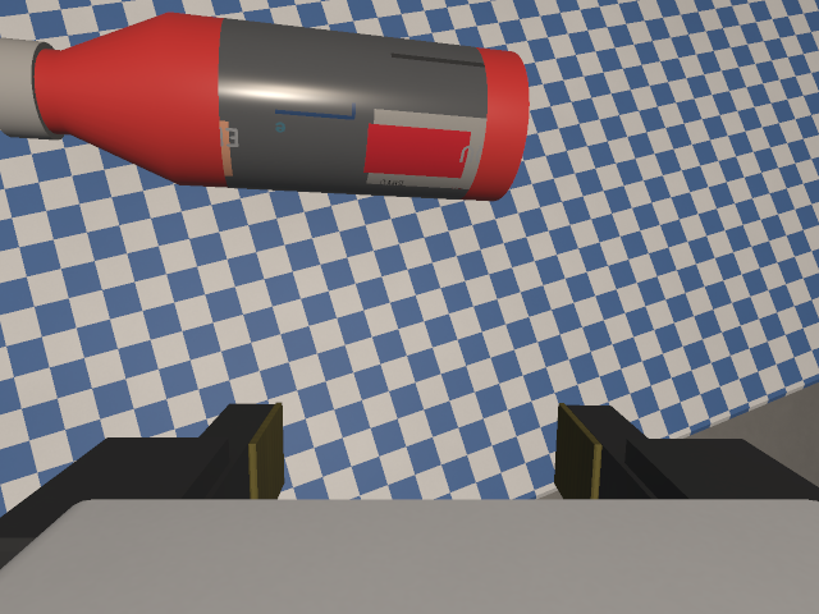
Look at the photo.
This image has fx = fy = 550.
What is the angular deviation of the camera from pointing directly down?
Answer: 16 deg.
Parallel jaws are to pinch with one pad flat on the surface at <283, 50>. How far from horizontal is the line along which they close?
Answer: 78 deg.
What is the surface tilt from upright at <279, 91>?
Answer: 74 deg.
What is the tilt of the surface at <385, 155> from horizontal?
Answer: 53 deg.
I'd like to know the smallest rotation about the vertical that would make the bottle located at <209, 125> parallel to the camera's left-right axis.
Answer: 2 deg.
